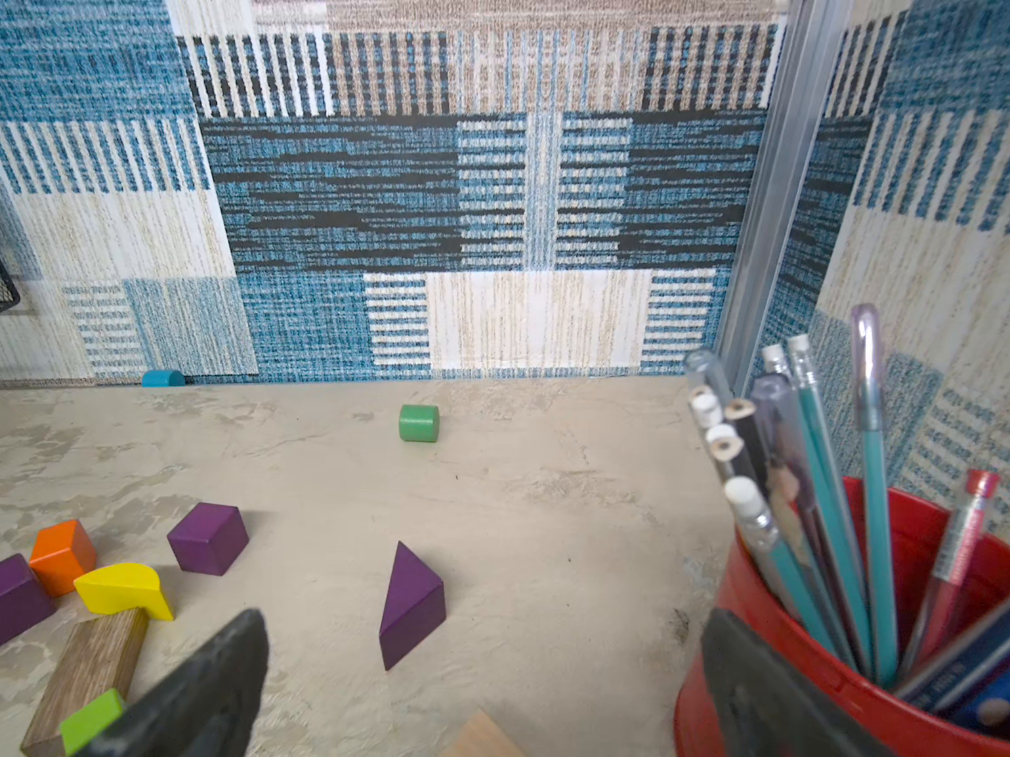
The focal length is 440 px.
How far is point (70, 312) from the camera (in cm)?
50.7
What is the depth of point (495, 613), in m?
0.26
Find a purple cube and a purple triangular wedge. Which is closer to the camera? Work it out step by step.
Purple cube: pixel (209, 538), depth ≈ 27.0 cm
Purple triangular wedge: pixel (409, 607), depth ≈ 22.8 cm
Depths: 22.8 < 27.0
Closer: purple triangular wedge
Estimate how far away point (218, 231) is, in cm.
47.5
